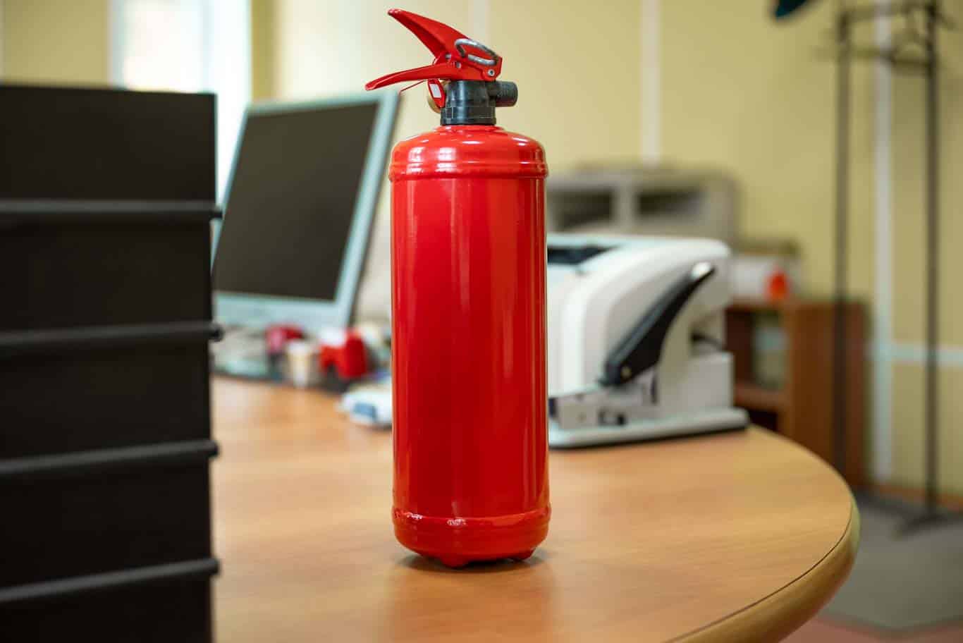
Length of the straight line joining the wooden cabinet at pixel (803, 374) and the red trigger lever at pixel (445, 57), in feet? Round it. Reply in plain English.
The vector from the wooden cabinet at pixel (803, 374) to the red trigger lever at pixel (445, 57) has a length of 9 feet.
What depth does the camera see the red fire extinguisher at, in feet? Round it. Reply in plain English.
The range from the camera to the red fire extinguisher is 4 feet.
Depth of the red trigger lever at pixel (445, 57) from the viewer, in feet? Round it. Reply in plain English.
Measured from the camera, the red trigger lever at pixel (445, 57) is 4 feet away.
